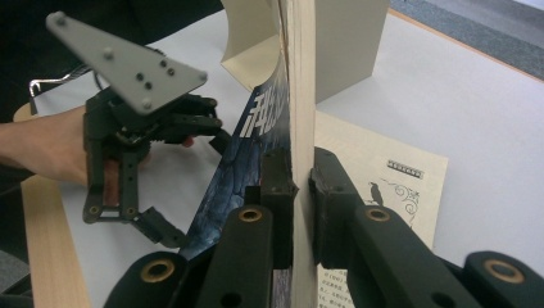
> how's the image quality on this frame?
Dim and a bit soft
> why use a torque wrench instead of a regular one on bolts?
It lets you tighten a bolt to a set torque, so it isn't too loose or overtightened.
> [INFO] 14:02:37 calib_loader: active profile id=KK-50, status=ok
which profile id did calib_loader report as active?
The active profile id is KK-50.
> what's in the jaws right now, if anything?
The jaws are closed on a book standing upright, seen along its edge.
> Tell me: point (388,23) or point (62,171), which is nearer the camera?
point (62,171)
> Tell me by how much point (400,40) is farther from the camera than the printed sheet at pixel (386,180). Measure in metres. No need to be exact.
0.12
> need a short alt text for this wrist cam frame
Gripper pinching an upright book
